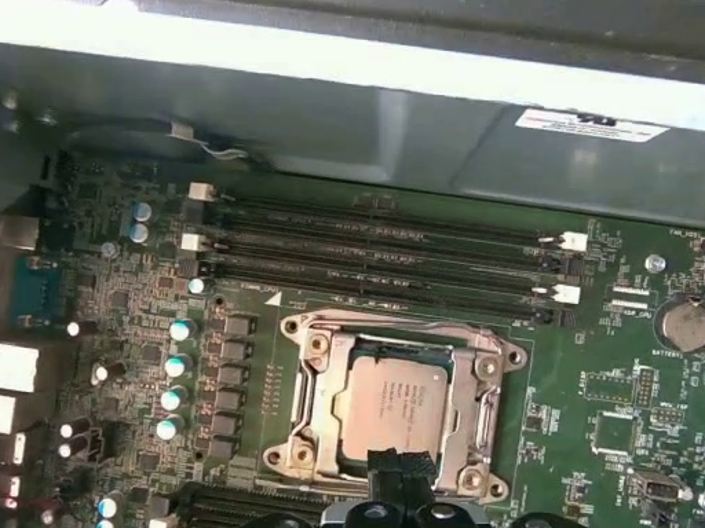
Check whether the distance from the camera to the motherboard seen at [616, 404] is below 40 cm. True or false?
true
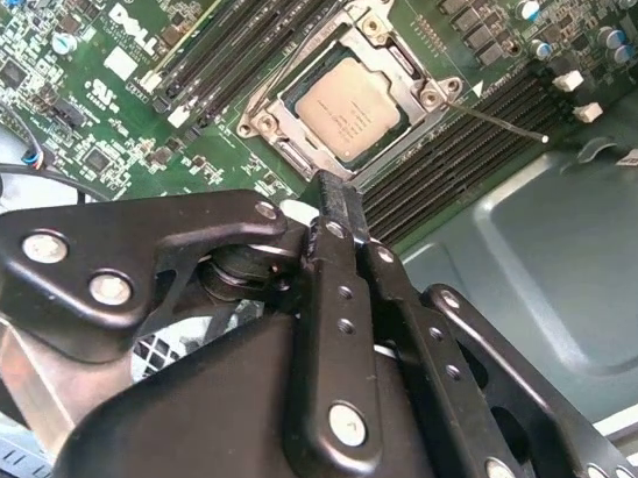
Check whether the distance from the camera to the thin metal lever seen at [501, 123] is below 10 cm. True or false?
false
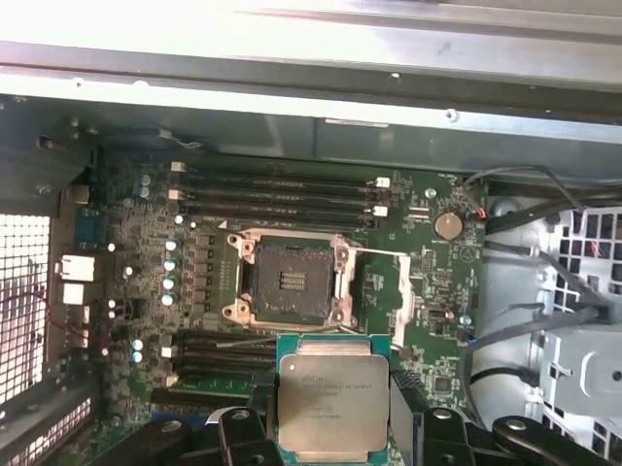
Check whether the distance from the camera to the cpu seen at [330, 402] is below 20 cm. True or false?
true
